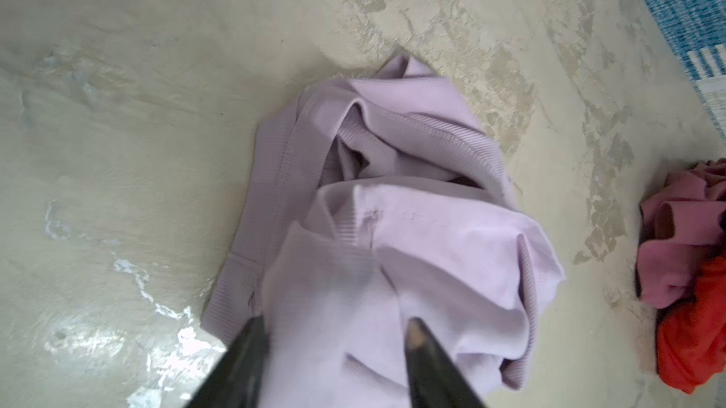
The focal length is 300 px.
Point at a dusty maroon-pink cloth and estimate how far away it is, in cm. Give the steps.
Pixel: (682, 213)
Opposite edges: (670, 304), (689, 170)
Size in the image = √((689 - 670)² + (304 - 170)²) = 135 px
Actual size ≈ 16.1 cm
Depth = focal length · actual size / size in the image = 300 · 16.1 / 135 = 35.8 cm
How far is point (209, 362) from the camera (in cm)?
17.0
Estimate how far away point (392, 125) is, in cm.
18.7
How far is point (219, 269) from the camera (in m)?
0.172
